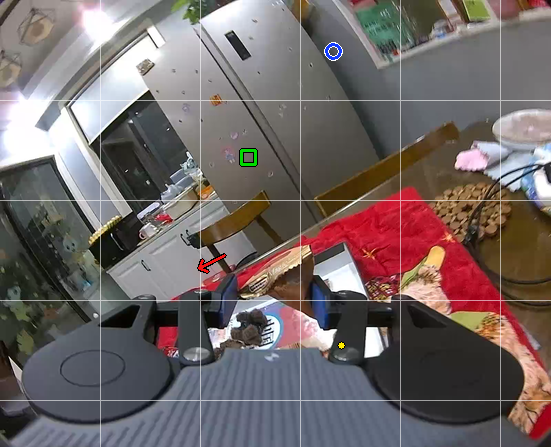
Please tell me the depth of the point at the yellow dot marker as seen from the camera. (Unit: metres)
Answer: 0.06 meters.
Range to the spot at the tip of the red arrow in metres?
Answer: The depth is 1.96 meters.
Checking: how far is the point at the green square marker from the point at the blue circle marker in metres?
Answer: My estimate is 0.80 meters.
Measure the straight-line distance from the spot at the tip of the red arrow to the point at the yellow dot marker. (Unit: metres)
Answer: Close to 2.03 meters.
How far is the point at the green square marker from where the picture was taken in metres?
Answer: I'd say 1.37 meters.
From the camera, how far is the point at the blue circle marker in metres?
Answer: 1.20 meters from the camera.
